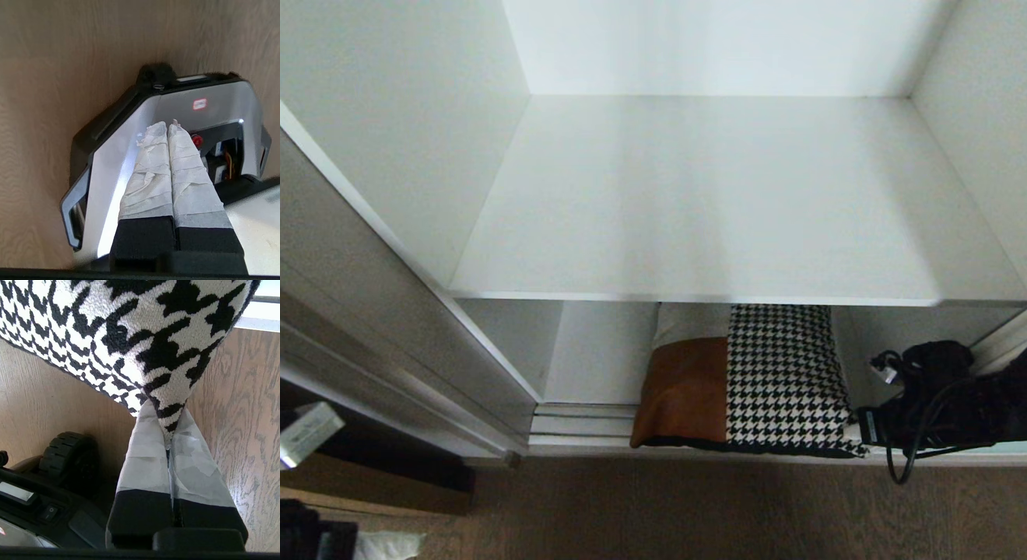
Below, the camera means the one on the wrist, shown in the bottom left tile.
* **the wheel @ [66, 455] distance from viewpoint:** 477 millimetres.
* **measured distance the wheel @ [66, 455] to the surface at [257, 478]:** 353 millimetres.
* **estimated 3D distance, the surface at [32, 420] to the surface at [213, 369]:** 433 millimetres.
